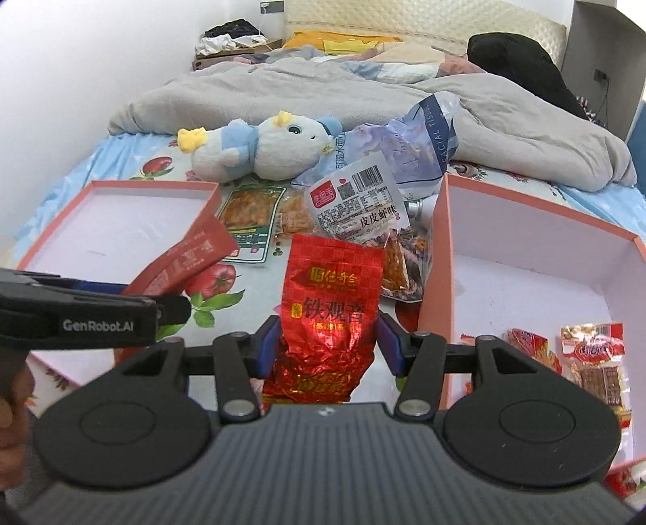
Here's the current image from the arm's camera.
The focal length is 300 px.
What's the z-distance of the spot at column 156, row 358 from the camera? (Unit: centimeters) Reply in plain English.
The spot at column 156, row 358 lies at roughly 7.5 cm from the camera.
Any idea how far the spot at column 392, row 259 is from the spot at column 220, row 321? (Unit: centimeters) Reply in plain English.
Between the spot at column 392, row 259 and the spot at column 220, row 321, the distance is 20.3 cm.
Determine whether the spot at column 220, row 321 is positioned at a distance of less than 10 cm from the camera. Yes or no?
No
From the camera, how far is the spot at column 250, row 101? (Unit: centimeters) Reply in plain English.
The photo places the spot at column 250, row 101 at a depth of 58.2 cm.
